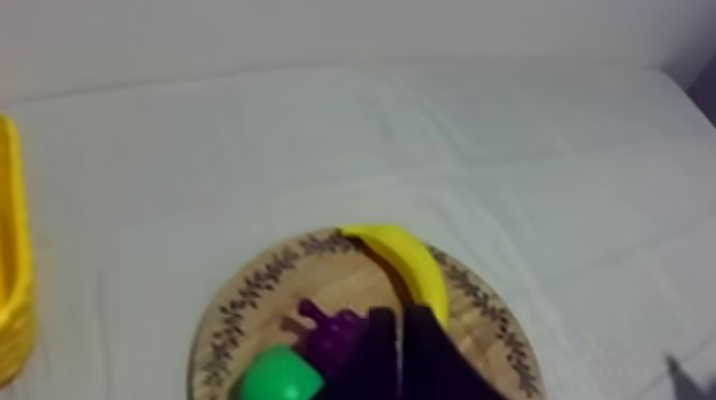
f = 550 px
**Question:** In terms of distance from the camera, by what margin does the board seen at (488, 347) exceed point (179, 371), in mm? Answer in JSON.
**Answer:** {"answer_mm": 70}

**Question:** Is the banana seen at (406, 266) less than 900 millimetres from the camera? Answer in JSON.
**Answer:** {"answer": true}

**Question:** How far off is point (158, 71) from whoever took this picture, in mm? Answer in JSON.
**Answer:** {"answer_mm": 648}

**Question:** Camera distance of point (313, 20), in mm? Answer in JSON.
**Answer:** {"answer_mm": 699}

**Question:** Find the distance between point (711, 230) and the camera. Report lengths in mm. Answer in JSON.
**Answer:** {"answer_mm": 782}

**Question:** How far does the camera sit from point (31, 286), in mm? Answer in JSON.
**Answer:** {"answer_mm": 329}

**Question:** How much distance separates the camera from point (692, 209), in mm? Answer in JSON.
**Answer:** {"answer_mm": 807}

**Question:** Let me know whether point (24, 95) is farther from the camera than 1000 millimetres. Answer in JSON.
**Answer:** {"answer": false}

